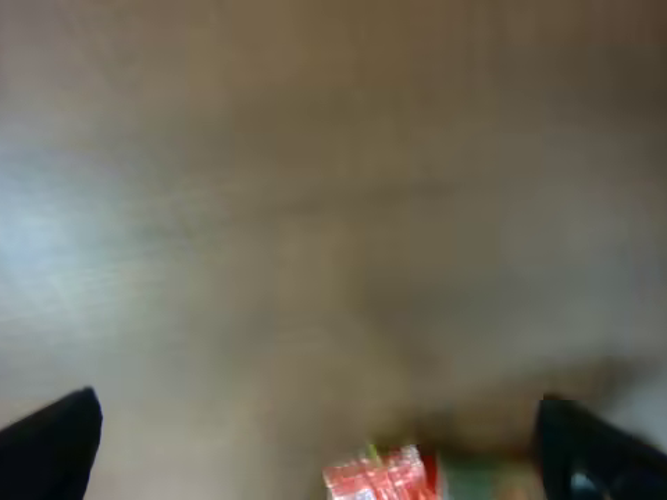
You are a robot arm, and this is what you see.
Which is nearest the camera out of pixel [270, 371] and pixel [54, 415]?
Pretty sure it's pixel [54, 415].
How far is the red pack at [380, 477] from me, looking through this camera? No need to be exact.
19 centimeters or so.
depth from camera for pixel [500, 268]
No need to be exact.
I'd say 19 centimeters.
